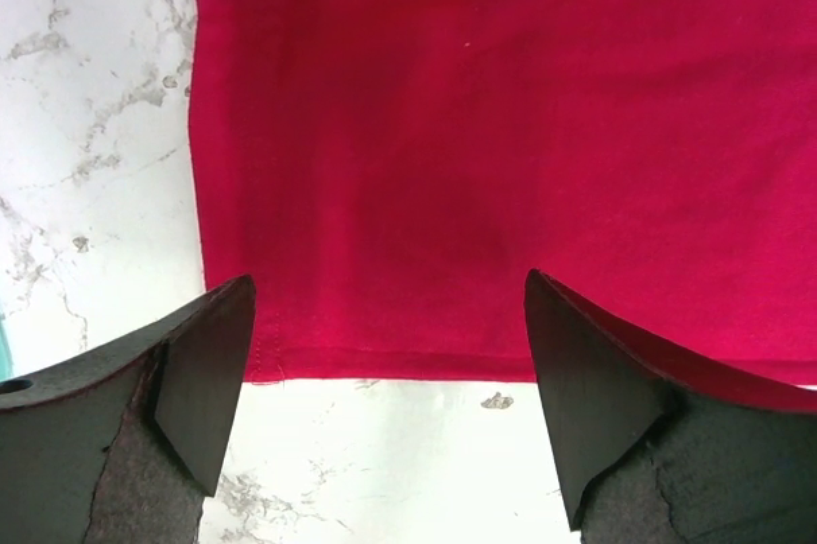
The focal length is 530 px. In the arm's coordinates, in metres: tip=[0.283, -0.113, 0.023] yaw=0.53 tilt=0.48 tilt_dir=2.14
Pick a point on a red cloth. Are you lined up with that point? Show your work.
Red cloth: pixel (456, 93)
Going straight down, the gripper lands at: (388, 268)
Offset right in the image ≈ 0.018 m
Offset up in the image ≈ 0.052 m
Image right, in the arm's axes = (cos(yaw), sin(yaw)) = (cos(0.53), sin(0.53)) = (0.863, 0.506)
Image up, in the arm's axes = (-sin(yaw), cos(yaw)) = (-0.506, 0.863)
Move = offset right × image right + offset up × image up = 0.018 × (0.863, 0.506) + 0.052 × (-0.506, 0.863) = (-0.011, 0.054) m
Goal = tip + move = (0.283, -0.113) + (-0.011, 0.054) = (0.272, -0.059) m
Distance to move = √((-0.011)² + 0.054²) = 0.055 m
Lined up (within 0.02 m)? 0.055 ≥ 0.02, so no
